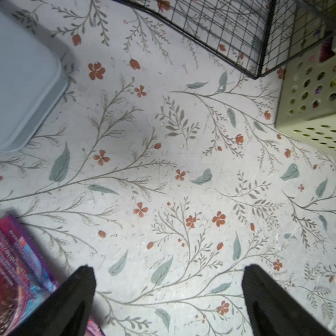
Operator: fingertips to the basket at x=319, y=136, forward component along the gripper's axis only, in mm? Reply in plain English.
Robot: The forward offset of the basket at x=319, y=136 from the gripper's fingertips along the tool axis is 152 millimetres.
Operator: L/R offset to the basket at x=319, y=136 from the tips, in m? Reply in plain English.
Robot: Lining my fingers up with the basket at x=319, y=136 takes a sideways move of 0.182 metres to the right.
